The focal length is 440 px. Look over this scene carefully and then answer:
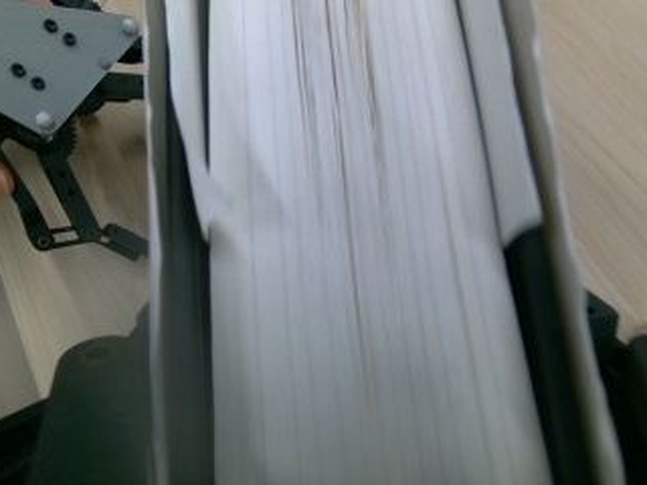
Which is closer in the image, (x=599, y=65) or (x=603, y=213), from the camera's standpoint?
(x=603, y=213)

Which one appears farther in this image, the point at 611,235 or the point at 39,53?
the point at 611,235

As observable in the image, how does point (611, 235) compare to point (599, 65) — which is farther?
point (599, 65)

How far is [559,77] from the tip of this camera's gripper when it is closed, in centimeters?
25.7

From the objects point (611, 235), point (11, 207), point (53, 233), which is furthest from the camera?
point (11, 207)

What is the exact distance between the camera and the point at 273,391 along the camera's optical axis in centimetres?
6.5

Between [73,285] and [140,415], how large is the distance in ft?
0.81

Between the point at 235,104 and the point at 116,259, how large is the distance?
21.3cm

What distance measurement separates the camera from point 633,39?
29.4cm

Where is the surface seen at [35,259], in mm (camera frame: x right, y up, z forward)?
(-182, -11, 274)

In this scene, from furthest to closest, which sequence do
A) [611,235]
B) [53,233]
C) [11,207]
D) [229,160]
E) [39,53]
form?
[11,207] → [611,235] → [53,233] → [39,53] → [229,160]

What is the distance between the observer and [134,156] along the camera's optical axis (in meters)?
0.29

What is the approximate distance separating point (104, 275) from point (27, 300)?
0.162ft

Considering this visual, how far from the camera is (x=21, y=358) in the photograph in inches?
12.39

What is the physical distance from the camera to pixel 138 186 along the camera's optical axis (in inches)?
11.15

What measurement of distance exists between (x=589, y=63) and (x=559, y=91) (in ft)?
0.10

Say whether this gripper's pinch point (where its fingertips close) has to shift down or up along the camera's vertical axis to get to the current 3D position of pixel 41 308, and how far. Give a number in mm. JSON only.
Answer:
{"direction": "down", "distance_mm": 34}

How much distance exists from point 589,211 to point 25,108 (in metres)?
0.29

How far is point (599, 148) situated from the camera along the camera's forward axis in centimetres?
27.4

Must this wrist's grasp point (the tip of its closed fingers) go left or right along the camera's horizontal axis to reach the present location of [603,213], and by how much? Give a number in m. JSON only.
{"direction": "right", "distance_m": 0.159}

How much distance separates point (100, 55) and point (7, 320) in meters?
0.24

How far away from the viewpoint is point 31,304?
0.27 meters

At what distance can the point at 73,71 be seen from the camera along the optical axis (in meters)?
0.17

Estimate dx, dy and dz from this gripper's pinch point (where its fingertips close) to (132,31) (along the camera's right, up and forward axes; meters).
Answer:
(-0.086, 0.093, 0.065)

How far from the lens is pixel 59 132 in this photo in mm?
215

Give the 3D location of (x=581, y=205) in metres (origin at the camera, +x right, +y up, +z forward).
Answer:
(0.154, 0.022, 0.264)

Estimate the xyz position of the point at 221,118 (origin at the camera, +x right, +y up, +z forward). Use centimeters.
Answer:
(-2.1, 2.6, 9.2)
